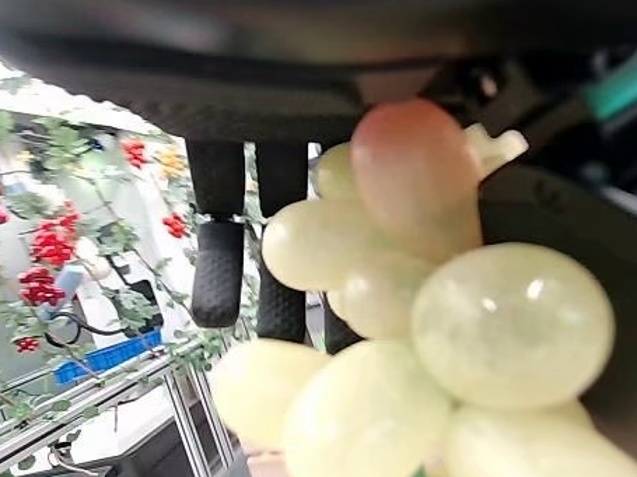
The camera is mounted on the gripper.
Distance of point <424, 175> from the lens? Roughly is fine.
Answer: About 7 cm from the camera.
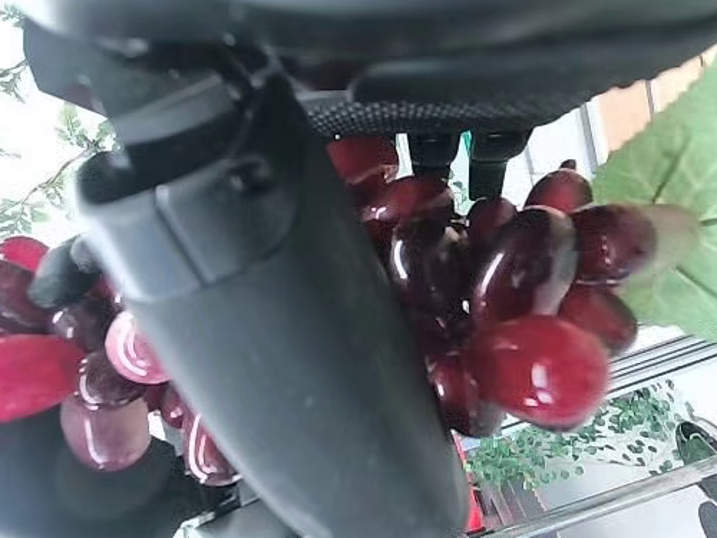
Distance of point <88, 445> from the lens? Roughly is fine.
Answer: About 13 cm from the camera.
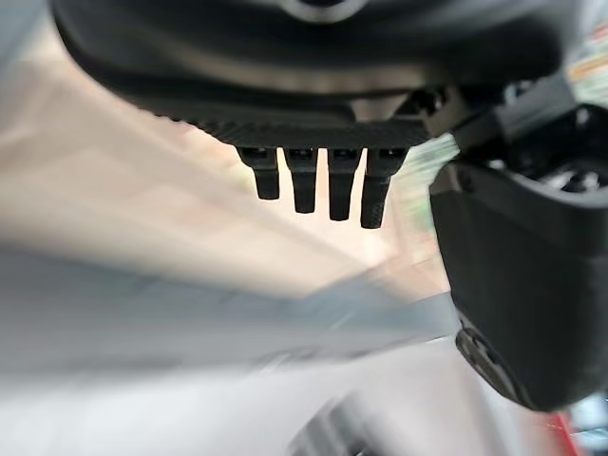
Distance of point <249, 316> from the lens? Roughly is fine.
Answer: About 43 cm from the camera.
